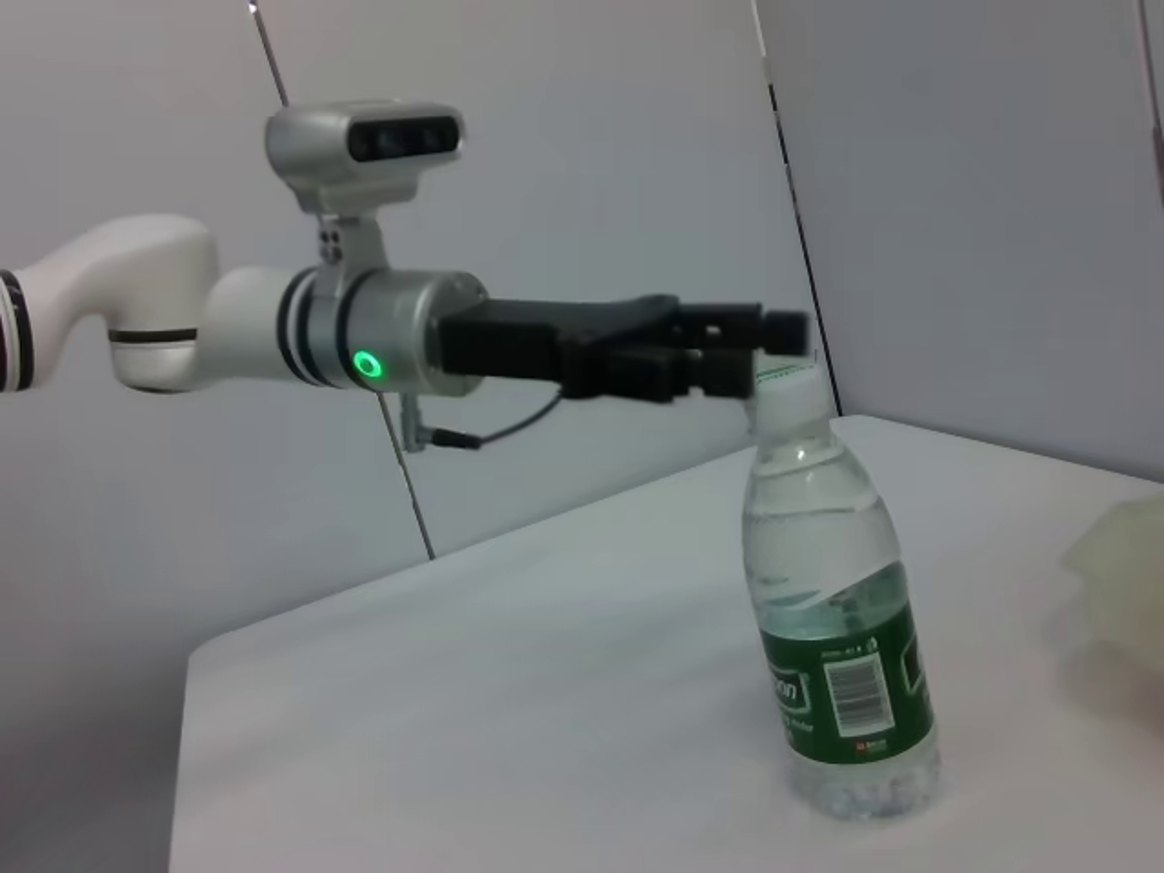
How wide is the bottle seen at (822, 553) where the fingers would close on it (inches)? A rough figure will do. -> Around 2 in
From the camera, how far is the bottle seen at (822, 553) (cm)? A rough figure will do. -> Around 41 cm
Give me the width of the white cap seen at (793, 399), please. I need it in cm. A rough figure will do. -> Around 3 cm
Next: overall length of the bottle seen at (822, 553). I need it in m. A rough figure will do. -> Around 0.18 m
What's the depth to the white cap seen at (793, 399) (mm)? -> Around 414 mm
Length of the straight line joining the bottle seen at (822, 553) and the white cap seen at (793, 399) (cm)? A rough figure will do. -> Around 6 cm
